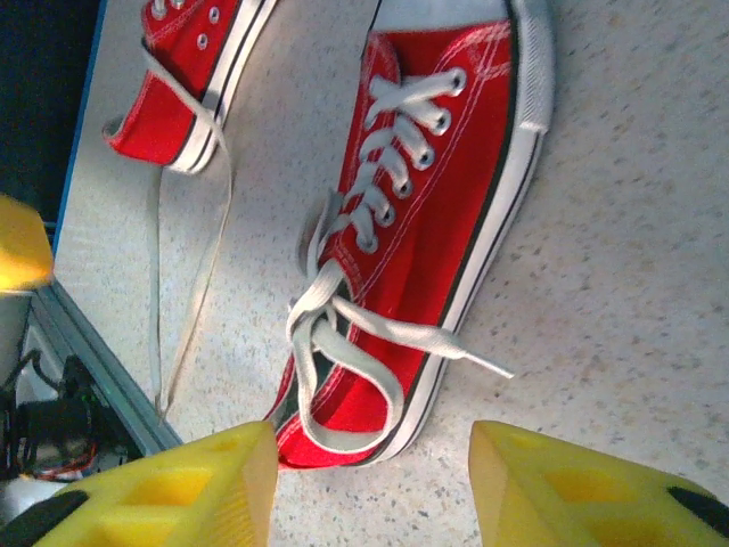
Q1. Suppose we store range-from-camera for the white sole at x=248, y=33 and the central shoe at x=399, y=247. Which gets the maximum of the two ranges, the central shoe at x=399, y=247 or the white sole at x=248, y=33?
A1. The white sole.

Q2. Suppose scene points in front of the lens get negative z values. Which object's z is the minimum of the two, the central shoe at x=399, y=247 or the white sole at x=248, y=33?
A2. The white sole.

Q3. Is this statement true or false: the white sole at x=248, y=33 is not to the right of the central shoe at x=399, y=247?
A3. True.

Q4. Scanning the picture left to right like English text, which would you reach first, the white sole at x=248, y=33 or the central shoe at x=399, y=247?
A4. The white sole.

